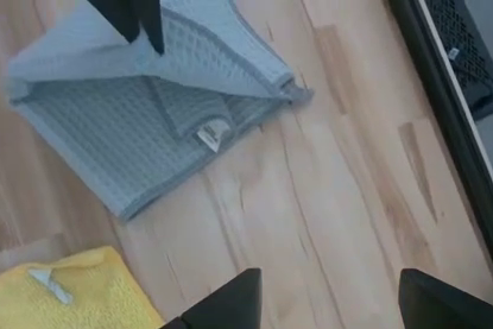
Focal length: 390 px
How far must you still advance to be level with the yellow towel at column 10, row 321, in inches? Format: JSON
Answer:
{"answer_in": 5.2}
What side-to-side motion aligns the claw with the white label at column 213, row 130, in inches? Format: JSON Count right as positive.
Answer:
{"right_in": -3.2}
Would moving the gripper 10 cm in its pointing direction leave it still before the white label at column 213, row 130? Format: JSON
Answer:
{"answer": true}
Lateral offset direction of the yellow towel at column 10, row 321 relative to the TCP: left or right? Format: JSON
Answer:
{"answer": "left"}
